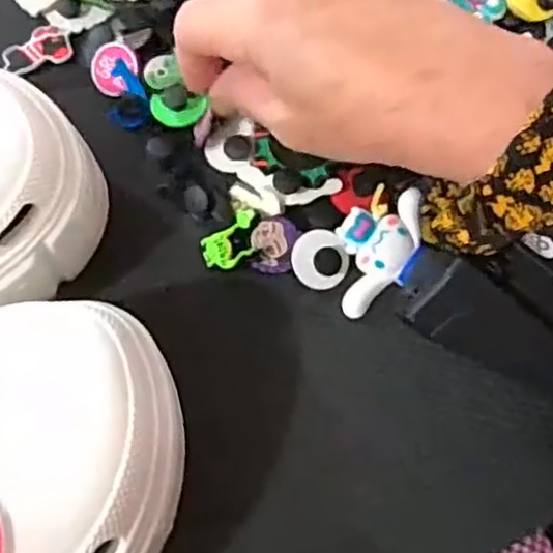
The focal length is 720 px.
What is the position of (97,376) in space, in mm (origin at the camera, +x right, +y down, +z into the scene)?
(-52, 28, 212)

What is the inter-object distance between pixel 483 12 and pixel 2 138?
0.694ft

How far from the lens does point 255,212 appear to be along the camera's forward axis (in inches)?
11.60

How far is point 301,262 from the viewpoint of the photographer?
29.7cm

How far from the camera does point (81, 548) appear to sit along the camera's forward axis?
20.9cm

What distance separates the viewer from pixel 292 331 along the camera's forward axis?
29.9 centimetres

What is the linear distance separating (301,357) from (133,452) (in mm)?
98

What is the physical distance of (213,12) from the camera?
248 mm

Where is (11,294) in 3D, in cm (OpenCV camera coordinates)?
(-9.6, 0.5, 26.3)

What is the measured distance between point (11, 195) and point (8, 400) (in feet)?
0.230

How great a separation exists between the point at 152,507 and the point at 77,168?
119 millimetres

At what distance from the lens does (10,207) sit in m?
0.239

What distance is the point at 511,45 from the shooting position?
0.229 metres

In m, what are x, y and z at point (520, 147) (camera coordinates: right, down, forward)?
(0.072, -0.039, 0.212)

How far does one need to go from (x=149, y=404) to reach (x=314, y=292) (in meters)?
0.097

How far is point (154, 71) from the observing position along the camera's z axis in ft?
0.999

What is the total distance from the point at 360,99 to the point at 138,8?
141 millimetres

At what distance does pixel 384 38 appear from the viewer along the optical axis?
0.223 m
